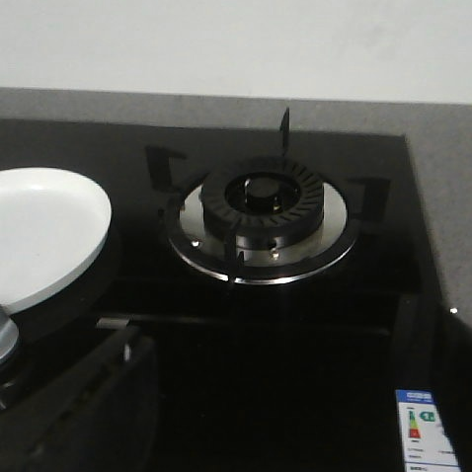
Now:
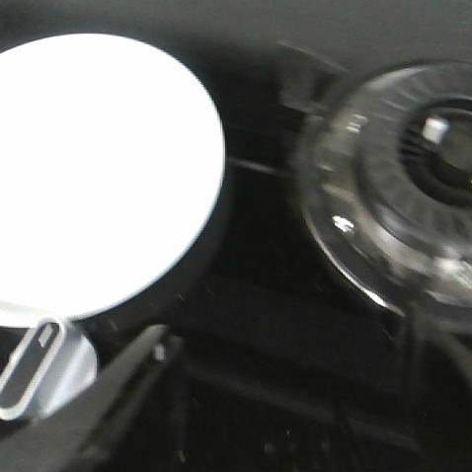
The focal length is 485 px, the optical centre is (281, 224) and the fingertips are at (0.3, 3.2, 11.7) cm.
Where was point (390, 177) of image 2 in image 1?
[219, 205]
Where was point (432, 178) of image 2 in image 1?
[245, 207]
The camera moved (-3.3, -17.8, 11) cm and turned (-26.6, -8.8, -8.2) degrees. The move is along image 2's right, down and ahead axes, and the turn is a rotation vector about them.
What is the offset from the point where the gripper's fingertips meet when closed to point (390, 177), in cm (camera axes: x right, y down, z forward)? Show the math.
In image 1: (219, 205)
Lens distortion: small
Without the rotation = (219, 205) rotated by (26.6, 8.8, 8.2) degrees = (313, -46)
Parallax in y = -46 - 177 = -223 px
Pixels from centre = -46 - 224 = -270 px
Depth = (focal length · move down - pixels from centre · move ahead) / parallax = (485 · (-17.8) - (-270) · 11) / (-223) = (-8633 - (-2970)) / (-223) = -5663 / (-223) = 25.4 cm
Right of the camera = (x - centre x) · depth / focal length = (390 - 281) · 25.4 / 485 = 5.7 cm
Down from the camera = (y - centre y) · depth / focal length = (177 - 224) · 25.4 / 485 = -2.5 cm
Offset = (right, down, depth) - fingertips = (5.7, -2.5, 25.4) - (0.3, 3.2, 11.7) = (5.4, -5.7, 13.7) cm
Is that point where the fingertips would close? no
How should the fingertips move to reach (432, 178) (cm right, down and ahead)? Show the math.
In image 1: (245, 207)
Lens distortion: small
Without the rotation = (245, 207) rotated by (26.6, 8.8, 8.2) degrees = (342, -40)
Parallax in y = -40 - 178 = -218 px
Pixels from centre = -40 - 224 = -264 px
Depth = (focal length · move down - pixels from centre · move ahead) / parallax = (485 · (-17.8) - (-264) · 11) / (-218) = (-8633 - (-2904)) / (-218) = -5729 / (-218) = 26.3 cm
Right of the camera = (x - centre x) · depth / focal length = (432 - 281) · 26.3 / 485 = 8.2 cm
Down from the camera = (y - centre y) · depth / focal length = (178 - 224) · 26.3 / 485 = -2.5 cm
Offset = (right, down, depth) - fingertips = (8.2, -2.5, 26.3) - (0.3, 3.2, 11.7) = (7.9, -5.7, 14.6) cm
Is that point where the fingertips would close? no
